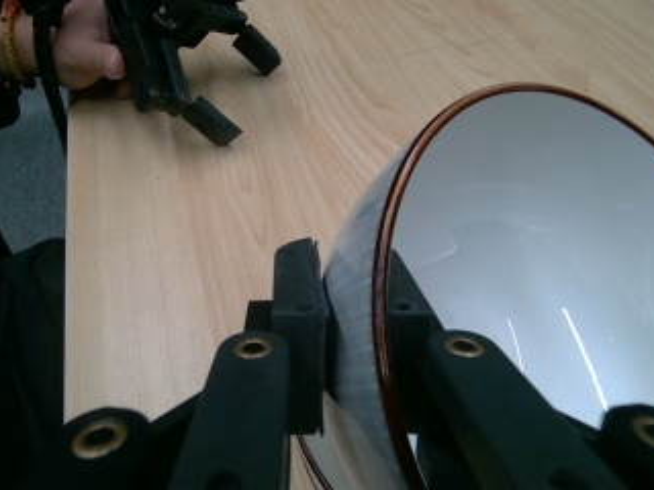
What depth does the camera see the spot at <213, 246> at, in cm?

The camera is 28.4 centimeters from the spot at <213, 246>.

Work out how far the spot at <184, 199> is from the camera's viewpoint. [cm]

I'd say 30.6 centimeters.

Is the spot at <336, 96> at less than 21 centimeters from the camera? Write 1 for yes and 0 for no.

0

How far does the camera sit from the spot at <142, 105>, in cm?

Looks like 28.8 centimeters.

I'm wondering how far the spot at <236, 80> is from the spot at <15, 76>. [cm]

Close to 17.5 centimeters.

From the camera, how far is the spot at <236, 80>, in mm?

Roughly 384 millimeters from the viewpoint.

